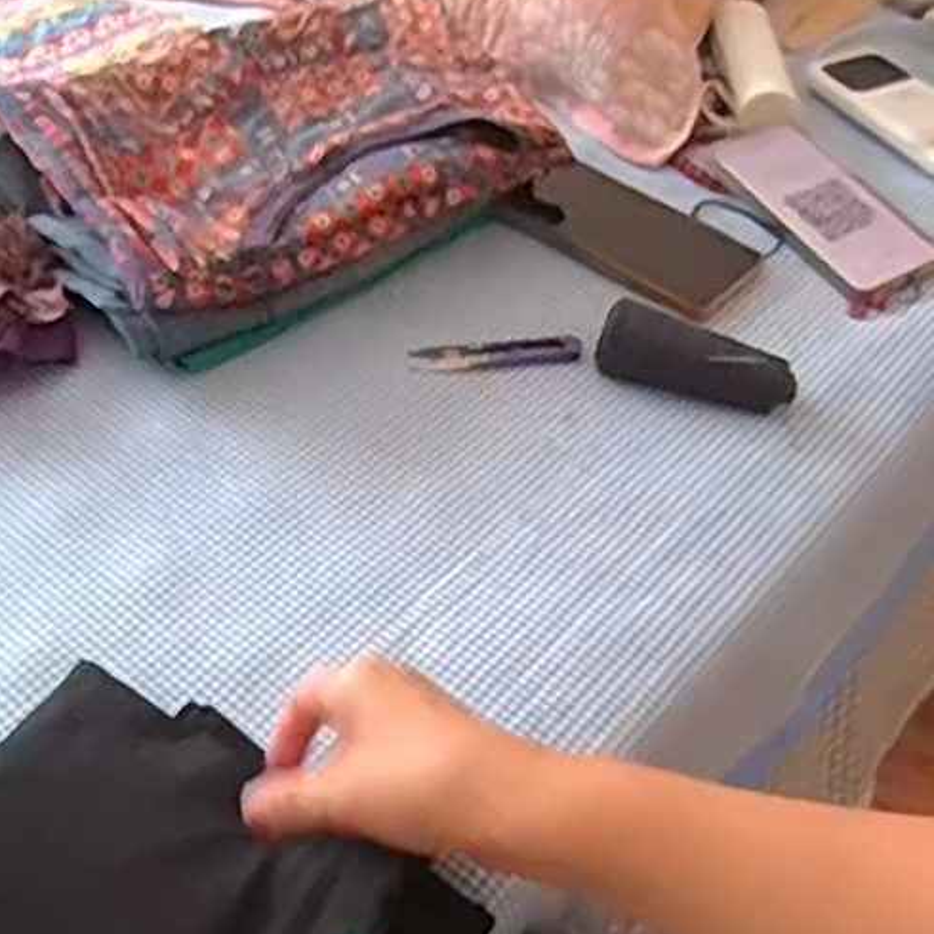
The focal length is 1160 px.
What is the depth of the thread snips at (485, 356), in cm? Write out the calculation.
Edges: (412, 360), (582, 345)
Physical span ≈ 10.1 cm
Span in the image = √((582 − 412)² + (360 − 345)²) = 171 px
Distance = focal length × physical span / span in the image = 1160 × 10.1 / 171 = 68.5 cm
